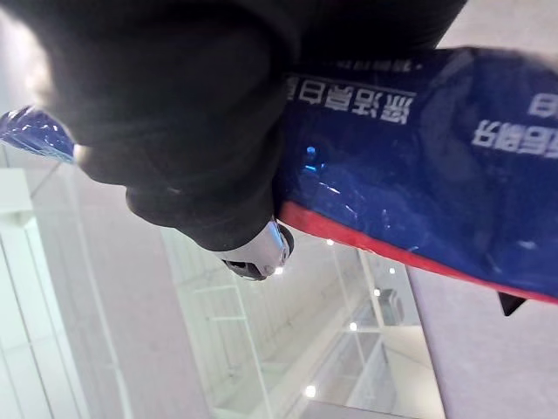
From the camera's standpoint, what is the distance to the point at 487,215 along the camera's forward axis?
0.215 feet

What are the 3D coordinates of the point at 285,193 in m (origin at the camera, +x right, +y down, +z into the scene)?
(0.005, -0.009, 0.087)

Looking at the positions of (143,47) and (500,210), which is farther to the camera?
(500,210)

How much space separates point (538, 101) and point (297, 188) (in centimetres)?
6.0

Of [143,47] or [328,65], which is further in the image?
[328,65]

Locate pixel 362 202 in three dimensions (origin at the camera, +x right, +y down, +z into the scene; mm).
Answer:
(27, -5, 78)

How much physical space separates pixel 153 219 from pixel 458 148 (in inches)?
3.14

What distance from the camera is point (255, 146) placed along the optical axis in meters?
0.066

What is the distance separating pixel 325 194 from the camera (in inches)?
3.21

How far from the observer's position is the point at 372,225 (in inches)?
3.09

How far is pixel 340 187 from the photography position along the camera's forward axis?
0.079m

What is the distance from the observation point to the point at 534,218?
0.060 metres

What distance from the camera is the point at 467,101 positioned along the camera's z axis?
62 millimetres

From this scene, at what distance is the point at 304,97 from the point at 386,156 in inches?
1.13

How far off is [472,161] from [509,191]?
1.1 cm

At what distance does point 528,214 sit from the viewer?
0.061 m

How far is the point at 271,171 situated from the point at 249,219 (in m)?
0.016

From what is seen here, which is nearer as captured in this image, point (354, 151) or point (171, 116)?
point (171, 116)

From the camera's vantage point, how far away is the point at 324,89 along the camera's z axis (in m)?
0.074

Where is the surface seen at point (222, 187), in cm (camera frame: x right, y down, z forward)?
(-1.3, -0.8, 6.8)

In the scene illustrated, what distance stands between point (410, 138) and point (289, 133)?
0.110 feet
